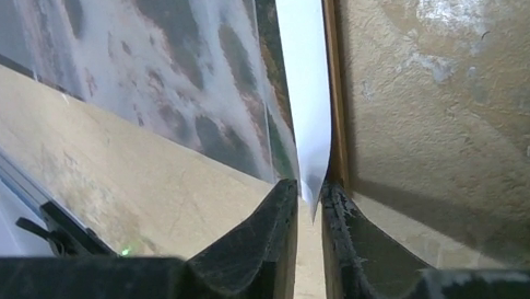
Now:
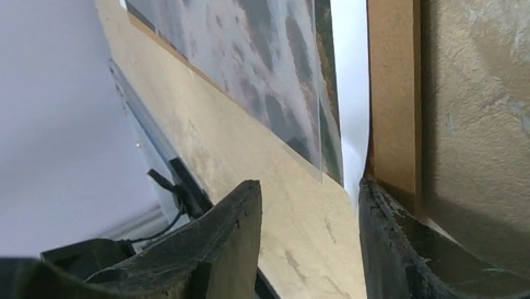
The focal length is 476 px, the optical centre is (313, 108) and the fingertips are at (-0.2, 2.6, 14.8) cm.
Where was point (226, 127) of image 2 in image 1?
[116, 150]
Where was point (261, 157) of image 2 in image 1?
[161, 172]
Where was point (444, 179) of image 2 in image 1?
[364, 145]
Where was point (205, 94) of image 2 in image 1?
[87, 119]
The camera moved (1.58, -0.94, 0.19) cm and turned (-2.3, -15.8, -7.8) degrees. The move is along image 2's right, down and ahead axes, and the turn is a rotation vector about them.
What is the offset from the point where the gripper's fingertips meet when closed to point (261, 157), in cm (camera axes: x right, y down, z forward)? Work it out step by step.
In image 1: (161, 172)
Lens distortion: small
Without the rotation = (161, 172) rotated by (2.3, 15.8, 7.8) degrees = (292, 139)
Shift in x = 292 − 261 = 31 px
Pixels from centre = 292 − 313 = -21 px
Depth = (focal length × move right − pixels from centre × move ahead) / shift = (476 × 1.58 − (-21) × 0.19) / 31 = (752.08 − (-3.99)) / 31 = 756.07 / 31 = 24.4 cm
Right of the camera = (x − centre x) × depth / focal length = (261 − 313) × 24.4 / 476 = -2.7 cm
Down from the camera = (y − centre y) × depth / focal length = (157 − 108) × 24.4 / 476 = 2.5 cm
Offset = (right, down, depth) − fingertips = (-2.7, 2.5, 24.4) − (-0.2, 2.6, 14.8) = (-2.5, -0.1, 9.6) cm
Between the fingers? no
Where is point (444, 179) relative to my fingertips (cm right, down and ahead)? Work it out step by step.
In image 1: (364, 145)
Lens distortion: small
Without the rotation = (364, 145) rotated by (2.3, 15.8, 7.8) degrees = (499, 144)
Shift in x = 499 − 444 = 55 px
Pixels from centre = 499 − 313 = 186 px
Depth = (focal length × move right − pixels from centre × move ahead) / shift = (476 × 1.58 − 186 × 0.19) / 55 = (752.08 − 35.34) / 55 = 716.74 / 55 = 13.0 cm
Right of the camera = (x − centre x) × depth / focal length = (444 − 313) × 13.0 / 476 = 3.6 cm
Down from the camera = (y − centre y) × depth / focal length = (179 − 108) × 13.0 / 476 = 1.9 cm
Offset = (right, down, depth) − fingertips = (3.6, 1.9, 13.0) − (-0.2, 2.6, 14.8) = (3.8, -0.7, -1.8) cm
Between the fingers? maybe
